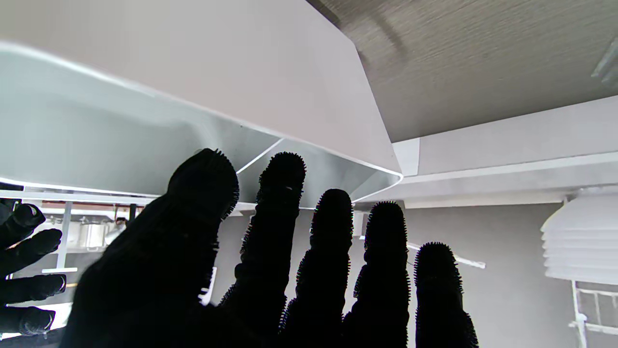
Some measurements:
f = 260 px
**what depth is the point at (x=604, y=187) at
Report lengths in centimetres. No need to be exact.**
approx. 24 cm

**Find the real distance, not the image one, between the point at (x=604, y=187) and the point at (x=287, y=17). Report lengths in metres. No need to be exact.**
approx. 0.32 m

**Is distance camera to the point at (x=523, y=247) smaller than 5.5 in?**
nope

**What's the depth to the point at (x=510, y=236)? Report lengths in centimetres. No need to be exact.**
approx. 28 cm

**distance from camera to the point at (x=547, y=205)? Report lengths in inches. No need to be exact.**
approx. 10 in

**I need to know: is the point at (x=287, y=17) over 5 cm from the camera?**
yep

